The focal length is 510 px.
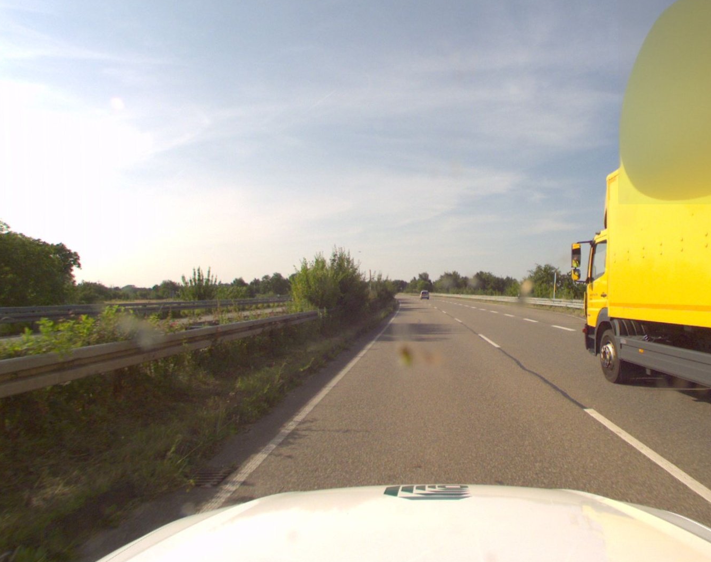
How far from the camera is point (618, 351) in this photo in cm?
772

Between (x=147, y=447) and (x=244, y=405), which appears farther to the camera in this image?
(x=244, y=405)

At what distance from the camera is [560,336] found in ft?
52.1

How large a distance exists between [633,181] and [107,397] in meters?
7.17

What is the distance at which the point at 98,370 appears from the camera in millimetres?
5685

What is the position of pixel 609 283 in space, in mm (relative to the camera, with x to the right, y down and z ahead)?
(4229, 45, 8041)

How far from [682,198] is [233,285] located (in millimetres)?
51437

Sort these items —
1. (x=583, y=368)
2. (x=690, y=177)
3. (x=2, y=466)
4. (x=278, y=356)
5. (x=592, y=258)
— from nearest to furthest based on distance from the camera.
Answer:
1. (x=2, y=466)
2. (x=690, y=177)
3. (x=592, y=258)
4. (x=583, y=368)
5. (x=278, y=356)

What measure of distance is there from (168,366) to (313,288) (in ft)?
35.7

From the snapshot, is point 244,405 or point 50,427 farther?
point 244,405

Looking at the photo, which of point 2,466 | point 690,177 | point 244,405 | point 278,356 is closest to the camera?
point 2,466

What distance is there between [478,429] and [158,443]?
3.15 meters

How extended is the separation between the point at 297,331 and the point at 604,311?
7.96 m

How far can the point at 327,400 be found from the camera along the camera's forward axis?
7419mm

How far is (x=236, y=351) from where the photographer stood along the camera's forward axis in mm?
9538

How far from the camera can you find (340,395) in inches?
307

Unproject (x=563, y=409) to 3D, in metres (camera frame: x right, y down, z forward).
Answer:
(2.63, 1.60, 6.13)

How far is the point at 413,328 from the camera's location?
70.3ft

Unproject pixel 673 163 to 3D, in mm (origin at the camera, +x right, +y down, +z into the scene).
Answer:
(3758, -1370, 5646)

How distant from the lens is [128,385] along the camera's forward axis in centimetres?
658

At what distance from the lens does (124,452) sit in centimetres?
451

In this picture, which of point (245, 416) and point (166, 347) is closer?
point (245, 416)

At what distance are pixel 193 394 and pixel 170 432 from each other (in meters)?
2.11
